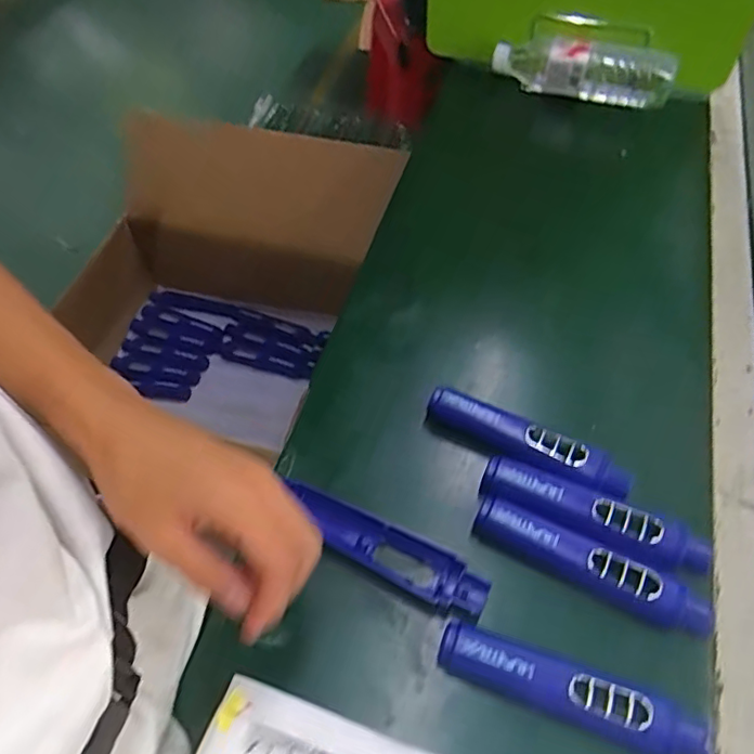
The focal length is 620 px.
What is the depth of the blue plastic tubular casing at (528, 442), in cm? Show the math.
Edges: (427, 403), (631, 485)
Actual span ≈ 18.2 cm
Apparent span = sqrt((631 - 427)^2 + (485 - 403)^2) = 220 px
Depth = focal length * actual span / apparent span = 620 * 18.2 / 220 = 51.3 cm
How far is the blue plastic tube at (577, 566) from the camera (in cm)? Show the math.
Edges: (476, 517), (712, 623)
Actual span ≈ 18.9 cm
Apparent span = sqrt((712 - 476)^2 + (623 - 517)^2) = 259 px
Depth = focal length * actual span / apparent span = 620 * 18.9 / 259 = 45.2 cm
